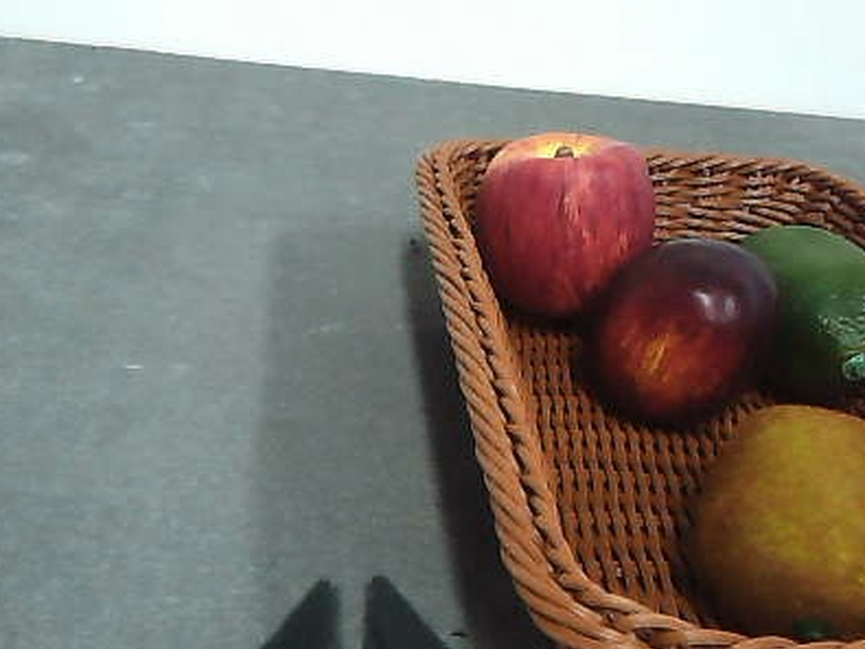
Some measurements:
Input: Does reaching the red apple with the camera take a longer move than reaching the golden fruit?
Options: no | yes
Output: yes
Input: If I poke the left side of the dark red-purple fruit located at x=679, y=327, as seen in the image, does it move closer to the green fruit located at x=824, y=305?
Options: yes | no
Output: yes
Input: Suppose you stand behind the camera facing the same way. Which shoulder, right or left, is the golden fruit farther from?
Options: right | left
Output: left
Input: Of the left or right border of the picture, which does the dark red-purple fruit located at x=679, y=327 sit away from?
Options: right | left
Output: left
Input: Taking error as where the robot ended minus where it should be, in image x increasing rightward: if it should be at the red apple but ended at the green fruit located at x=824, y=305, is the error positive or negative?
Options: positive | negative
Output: positive
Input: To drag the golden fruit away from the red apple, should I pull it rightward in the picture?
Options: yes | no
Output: yes
